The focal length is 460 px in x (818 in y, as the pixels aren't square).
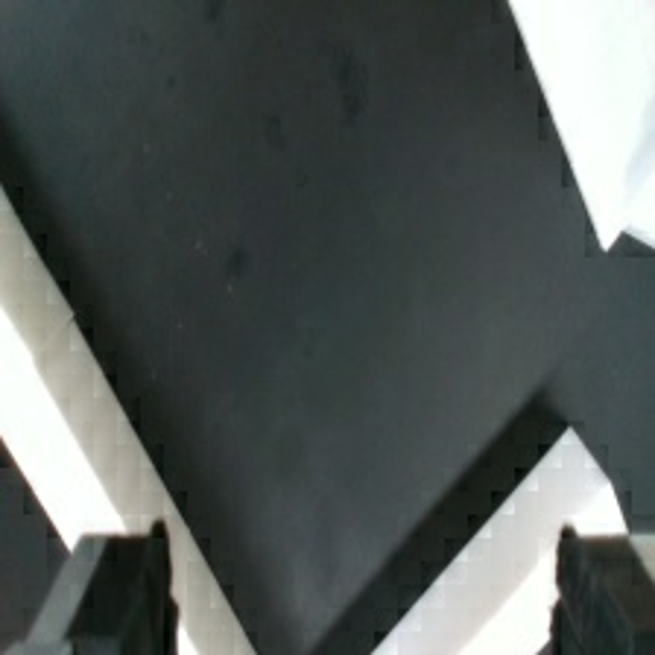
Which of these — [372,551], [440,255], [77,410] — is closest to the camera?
[77,410]

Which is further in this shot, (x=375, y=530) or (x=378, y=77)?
(x=375, y=530)

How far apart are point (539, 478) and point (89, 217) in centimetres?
19.8

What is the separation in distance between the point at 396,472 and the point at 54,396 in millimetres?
135

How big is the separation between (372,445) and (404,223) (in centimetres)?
5.7

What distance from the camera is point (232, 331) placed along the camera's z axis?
19.2 cm

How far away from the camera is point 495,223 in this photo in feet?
0.623

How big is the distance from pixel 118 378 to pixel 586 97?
0.199 metres

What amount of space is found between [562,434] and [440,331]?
0.209ft

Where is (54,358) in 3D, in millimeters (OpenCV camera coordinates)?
(-101, 7, 168)

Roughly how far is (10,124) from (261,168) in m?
0.094

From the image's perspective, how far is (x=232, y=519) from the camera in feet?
0.675

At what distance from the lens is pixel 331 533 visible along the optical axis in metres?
0.210

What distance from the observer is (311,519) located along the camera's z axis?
0.208 meters

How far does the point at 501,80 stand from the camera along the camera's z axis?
180 mm

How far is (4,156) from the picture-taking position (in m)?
0.176

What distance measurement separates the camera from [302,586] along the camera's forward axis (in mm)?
213

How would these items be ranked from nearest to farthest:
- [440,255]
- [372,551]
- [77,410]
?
[77,410]
[440,255]
[372,551]

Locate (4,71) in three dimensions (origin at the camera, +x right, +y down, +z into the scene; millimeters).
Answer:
(-122, -52, 171)

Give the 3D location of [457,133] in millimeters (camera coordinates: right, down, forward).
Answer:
(50, -42, 183)

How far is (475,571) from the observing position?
0.205 meters

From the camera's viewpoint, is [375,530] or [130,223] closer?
[130,223]
